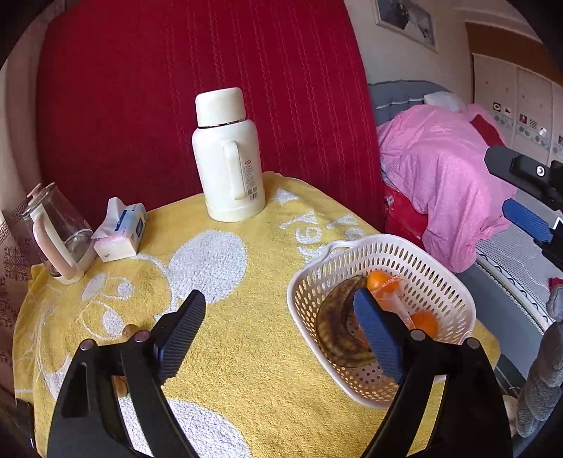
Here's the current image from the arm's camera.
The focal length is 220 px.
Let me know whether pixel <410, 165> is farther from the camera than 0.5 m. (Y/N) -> Y
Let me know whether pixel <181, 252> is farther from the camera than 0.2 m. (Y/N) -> Y
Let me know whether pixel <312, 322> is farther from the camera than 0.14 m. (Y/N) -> Y
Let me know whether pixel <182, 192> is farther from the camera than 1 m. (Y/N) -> N
